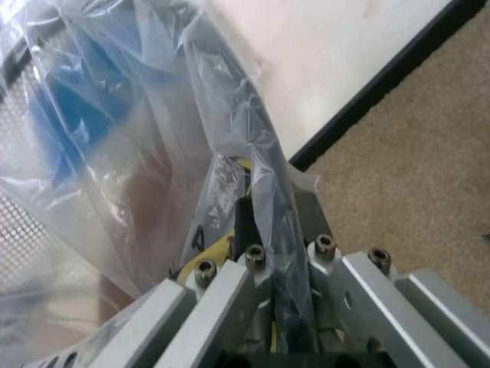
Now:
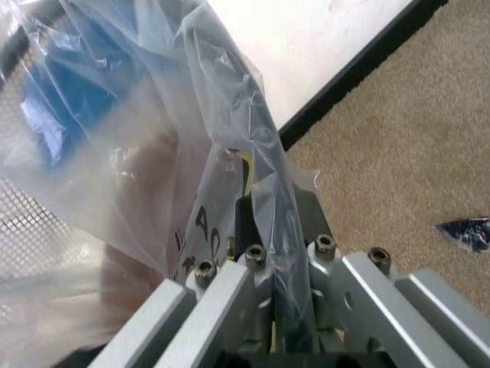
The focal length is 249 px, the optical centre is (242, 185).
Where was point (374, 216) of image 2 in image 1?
[414, 223]
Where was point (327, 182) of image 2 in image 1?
[363, 186]
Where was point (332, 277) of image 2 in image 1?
on the gripper
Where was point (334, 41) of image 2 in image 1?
[371, 45]
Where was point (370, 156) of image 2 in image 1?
[410, 160]
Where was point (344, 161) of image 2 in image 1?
[381, 165]
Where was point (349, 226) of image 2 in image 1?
[387, 232]
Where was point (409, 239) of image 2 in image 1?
[452, 248]
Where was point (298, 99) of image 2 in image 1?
[333, 104]
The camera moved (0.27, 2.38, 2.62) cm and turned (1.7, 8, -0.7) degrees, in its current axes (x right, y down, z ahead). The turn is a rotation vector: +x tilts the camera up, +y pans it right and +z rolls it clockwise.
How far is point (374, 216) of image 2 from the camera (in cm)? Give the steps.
Same point in image 1: (414, 223)
Lens distortion: small, but non-square pixels can throw off triangulation
Depth by eye ≈ 41.4 cm
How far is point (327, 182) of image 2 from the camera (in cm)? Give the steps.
Same point in image 1: (363, 186)
Lens distortion: small
With the camera's turn undone = (363, 186) rotated by (-1.7, -8, 0.7) degrees = (323, 194)
Disparity in y = 194 - 182 = 12 px
Pixels from centre = 194 - 185 = 9 px
Depth = (focal length · move down - pixels from centre · move ahead) / disparity = (249 · 2.38 - 9 · 2.62) / 12 = (592.62 - 23.58) / 12 = 569.04 / 12 = 47.4 cm
